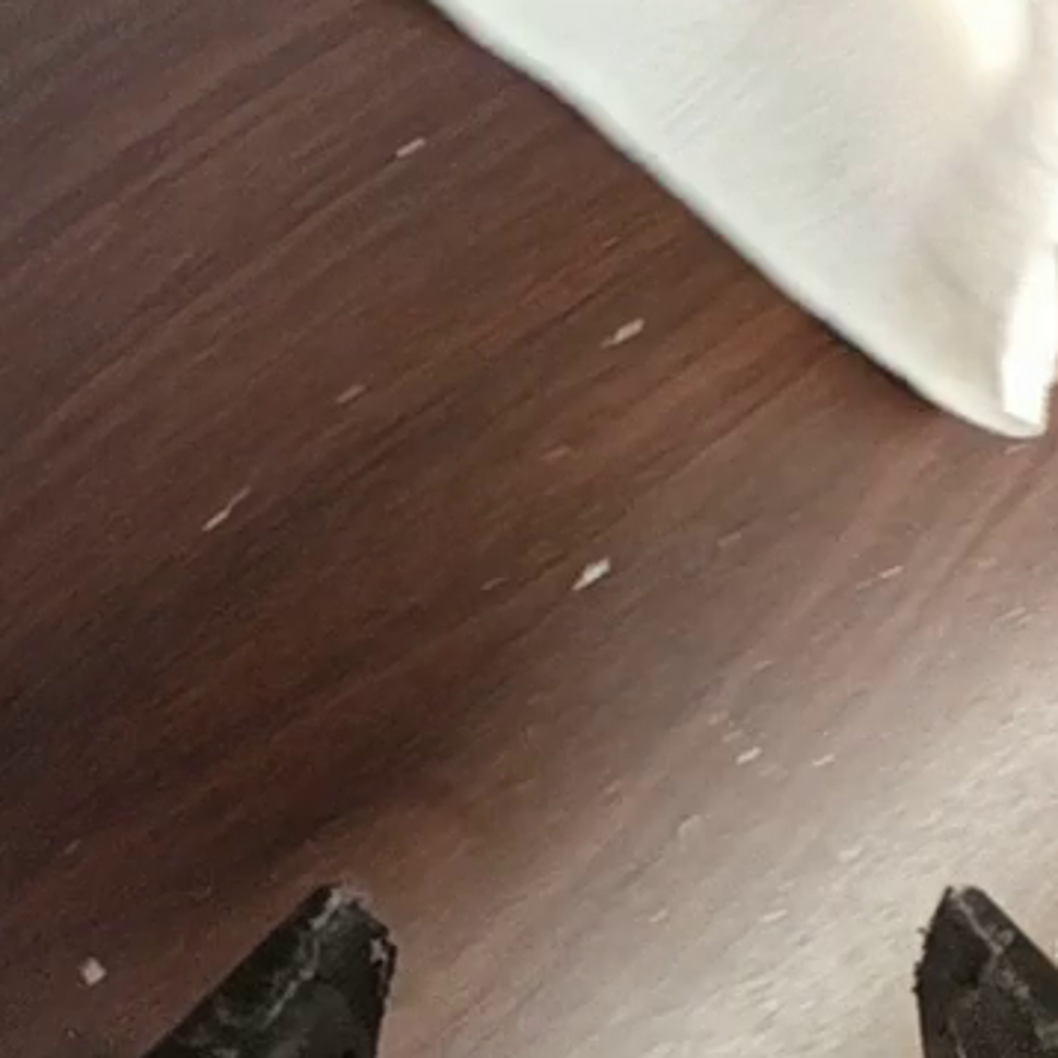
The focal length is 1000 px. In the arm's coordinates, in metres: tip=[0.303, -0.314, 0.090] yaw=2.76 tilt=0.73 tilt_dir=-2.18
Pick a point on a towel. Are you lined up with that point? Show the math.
Towel: pixel (937, 22)
Spot straight below the gripper: (557, 844)
Offset right in the image ~ 0.082 m
Offset up in the image ~ 0.178 m
Image right, in the arm's axes = (cos(yaw), sin(yaw)) = (cos(2.76), sin(2.76)) = (-0.928, 0.372)
Image up, in the arm's axes = (-sin(yaw), cos(yaw)) = (-0.372, -0.928)
Move = offset right * image right + offset up * image up = 0.082 * (-0.928, 0.372) + 0.178 * (-0.372, -0.928) = (-0.142, -0.135) m
New position = tip + move = (0.303, -0.314) + (-0.142, -0.135) = (0.161, -0.449) m
Length of the move = sqrt((-0.142)**2 + (-0.135)**2) = 0.196 m
Lined up (within 0.02 m)? 0.196 >= 0.02, so no
